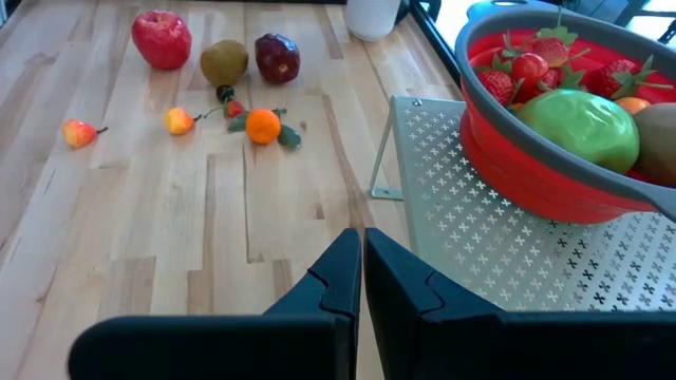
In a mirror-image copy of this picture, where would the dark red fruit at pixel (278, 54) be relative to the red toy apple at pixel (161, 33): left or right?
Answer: left
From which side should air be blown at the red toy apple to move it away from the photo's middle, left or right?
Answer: right
